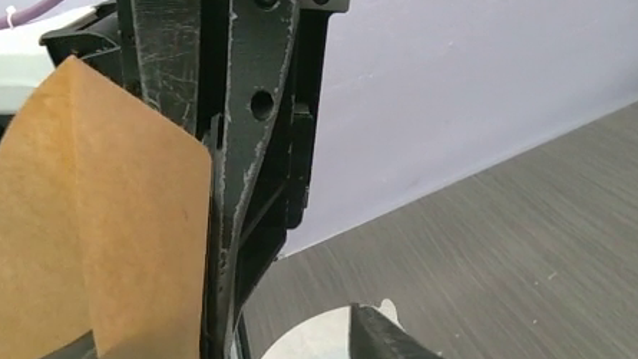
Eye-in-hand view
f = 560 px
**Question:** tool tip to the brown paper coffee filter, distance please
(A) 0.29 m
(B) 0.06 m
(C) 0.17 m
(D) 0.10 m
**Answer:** (B)

